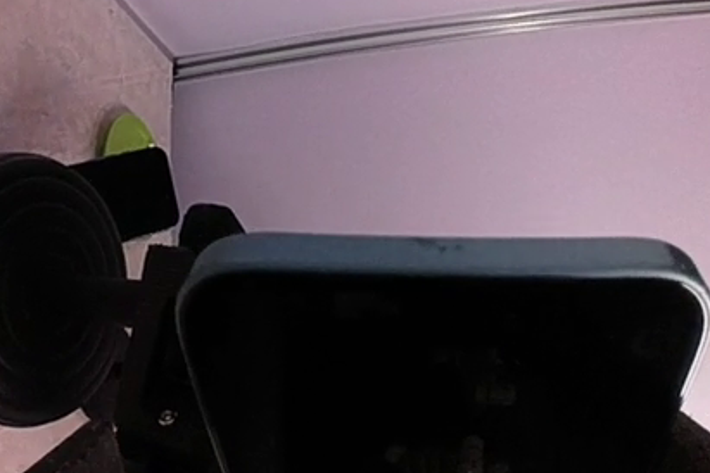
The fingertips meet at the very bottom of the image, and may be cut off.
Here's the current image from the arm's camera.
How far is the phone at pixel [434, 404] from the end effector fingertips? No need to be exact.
approx. 3 cm

